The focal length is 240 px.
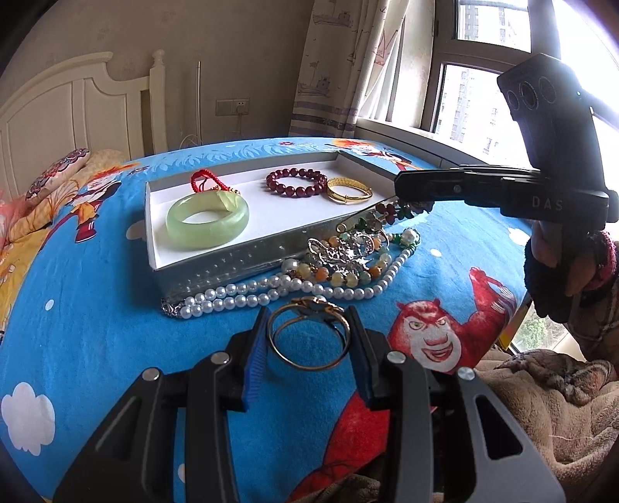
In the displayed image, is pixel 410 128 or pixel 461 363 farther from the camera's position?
pixel 410 128

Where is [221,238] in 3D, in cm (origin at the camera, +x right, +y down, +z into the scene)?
(-7.0, -1.3, 18.4)

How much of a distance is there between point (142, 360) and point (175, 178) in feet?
0.696

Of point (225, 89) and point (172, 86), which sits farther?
point (225, 89)

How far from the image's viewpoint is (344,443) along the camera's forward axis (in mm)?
86

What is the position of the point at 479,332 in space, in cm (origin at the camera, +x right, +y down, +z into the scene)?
(12.9, 5.9, 14.0)

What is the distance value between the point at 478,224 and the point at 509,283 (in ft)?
0.424

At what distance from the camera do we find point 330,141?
58.4cm

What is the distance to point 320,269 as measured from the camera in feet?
0.538

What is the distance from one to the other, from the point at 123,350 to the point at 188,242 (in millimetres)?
99

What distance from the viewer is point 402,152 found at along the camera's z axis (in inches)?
23.76

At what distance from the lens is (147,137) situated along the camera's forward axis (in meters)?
0.863

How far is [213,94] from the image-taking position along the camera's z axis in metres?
0.916

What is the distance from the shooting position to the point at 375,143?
0.645m

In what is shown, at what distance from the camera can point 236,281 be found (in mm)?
160

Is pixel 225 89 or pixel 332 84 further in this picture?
pixel 225 89

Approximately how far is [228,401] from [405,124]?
46.27 inches
